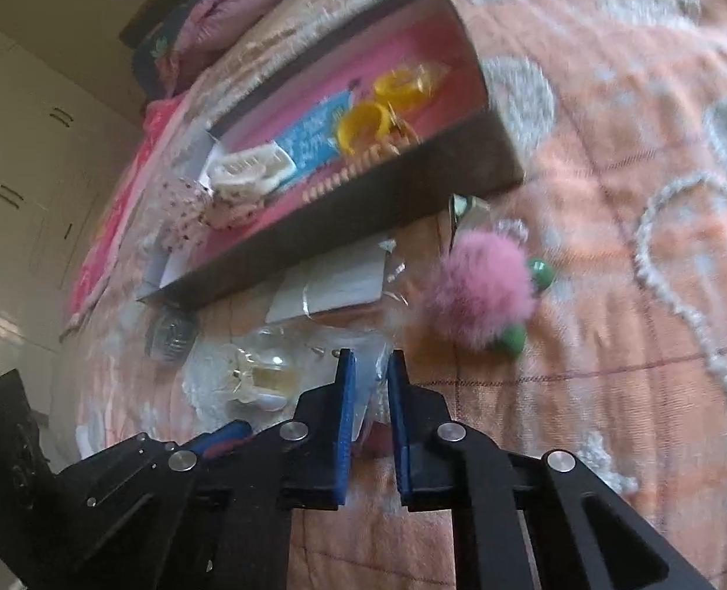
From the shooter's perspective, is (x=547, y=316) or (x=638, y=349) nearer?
(x=638, y=349)

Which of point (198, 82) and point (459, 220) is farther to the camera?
point (198, 82)

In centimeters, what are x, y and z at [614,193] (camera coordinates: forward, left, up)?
(11.0, -9.8, 3.8)

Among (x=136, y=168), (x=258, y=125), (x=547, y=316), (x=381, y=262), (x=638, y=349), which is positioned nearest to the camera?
(x=638, y=349)

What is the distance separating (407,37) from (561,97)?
169 millimetres

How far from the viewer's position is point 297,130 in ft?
0.900

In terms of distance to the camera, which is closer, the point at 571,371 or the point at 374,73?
the point at 571,371

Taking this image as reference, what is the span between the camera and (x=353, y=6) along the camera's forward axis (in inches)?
15.23

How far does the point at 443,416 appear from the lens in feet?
0.289

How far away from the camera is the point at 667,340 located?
8.5 centimetres

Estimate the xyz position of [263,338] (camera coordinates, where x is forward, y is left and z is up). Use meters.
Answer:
(0.204, 0.058, -0.026)

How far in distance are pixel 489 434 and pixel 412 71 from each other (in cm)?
20.0

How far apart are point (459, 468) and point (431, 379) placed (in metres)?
0.069

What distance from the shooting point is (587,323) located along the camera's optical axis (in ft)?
0.344

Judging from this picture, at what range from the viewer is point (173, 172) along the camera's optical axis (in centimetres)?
53.8

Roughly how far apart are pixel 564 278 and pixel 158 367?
0.315 metres

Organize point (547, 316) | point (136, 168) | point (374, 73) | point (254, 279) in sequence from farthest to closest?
point (136, 168)
point (374, 73)
point (254, 279)
point (547, 316)

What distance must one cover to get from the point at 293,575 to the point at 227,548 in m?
0.141

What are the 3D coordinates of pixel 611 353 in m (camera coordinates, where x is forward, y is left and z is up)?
(0.096, -0.081, -0.020)

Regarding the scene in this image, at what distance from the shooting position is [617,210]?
0.356ft

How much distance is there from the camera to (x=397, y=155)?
0.128m

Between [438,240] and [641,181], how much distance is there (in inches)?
3.66

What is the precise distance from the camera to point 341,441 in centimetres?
8.0
